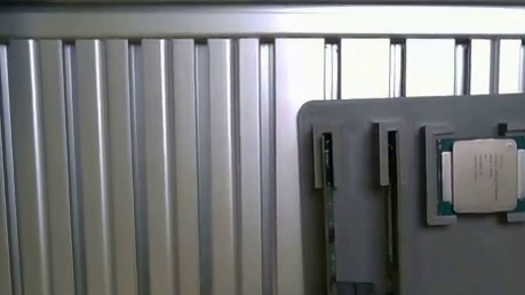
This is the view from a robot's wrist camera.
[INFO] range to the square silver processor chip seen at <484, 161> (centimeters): 25.8
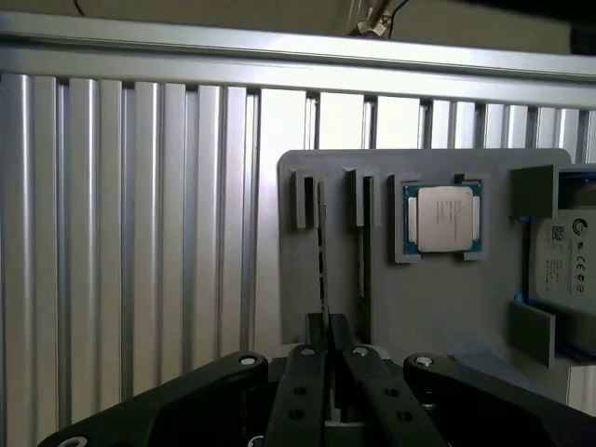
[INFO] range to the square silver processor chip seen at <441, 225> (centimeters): 23.8
